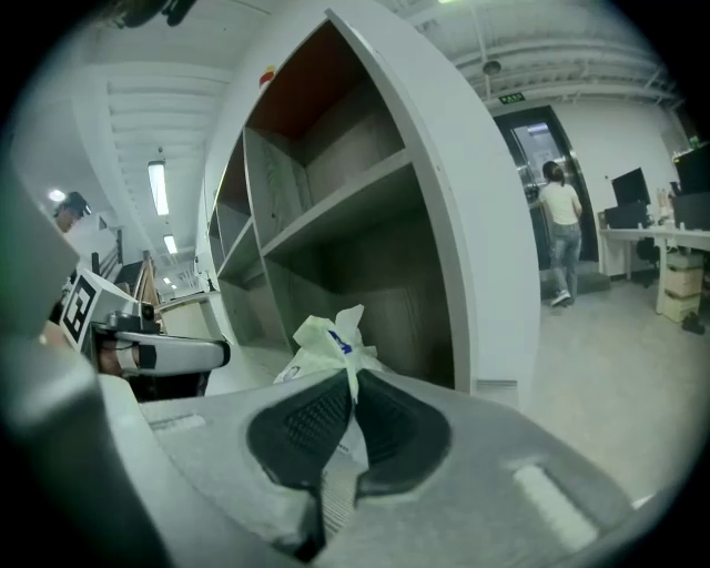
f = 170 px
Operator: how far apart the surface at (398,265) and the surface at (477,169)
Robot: 16.7 cm
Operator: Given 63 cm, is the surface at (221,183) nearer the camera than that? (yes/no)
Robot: yes
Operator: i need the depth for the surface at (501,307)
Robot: 17.2 cm
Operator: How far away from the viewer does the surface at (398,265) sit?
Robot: 24.8 cm
